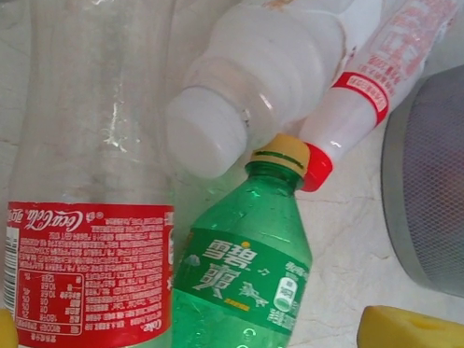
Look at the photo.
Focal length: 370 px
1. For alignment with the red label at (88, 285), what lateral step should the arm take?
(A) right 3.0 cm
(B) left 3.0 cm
B
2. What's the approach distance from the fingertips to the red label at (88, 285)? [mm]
20 mm
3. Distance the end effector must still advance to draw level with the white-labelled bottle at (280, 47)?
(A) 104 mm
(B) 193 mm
A
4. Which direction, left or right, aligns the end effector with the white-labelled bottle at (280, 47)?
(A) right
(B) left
A
